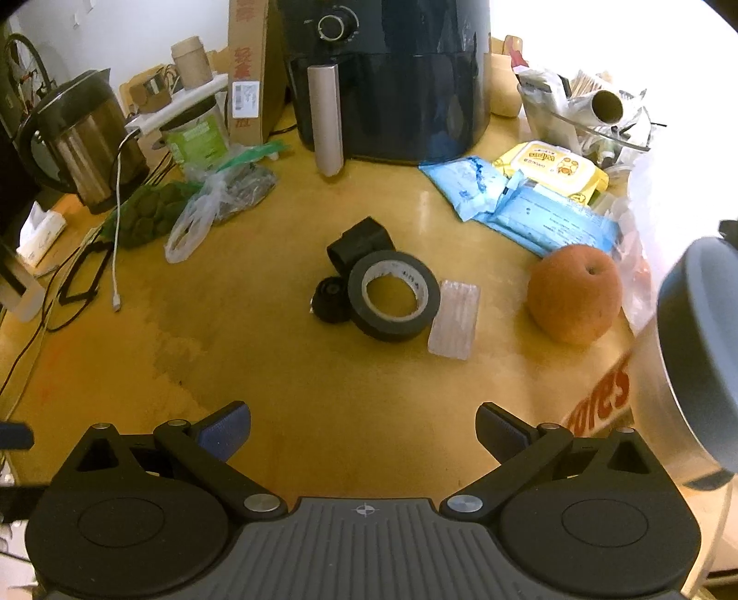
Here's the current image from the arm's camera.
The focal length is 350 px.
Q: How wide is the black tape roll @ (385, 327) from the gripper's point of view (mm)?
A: ~72 mm.
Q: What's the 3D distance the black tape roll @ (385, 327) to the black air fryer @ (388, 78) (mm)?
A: ~271 mm.
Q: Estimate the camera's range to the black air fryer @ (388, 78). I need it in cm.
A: ~30.4 cm.
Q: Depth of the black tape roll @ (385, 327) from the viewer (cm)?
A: ~24.9 cm.
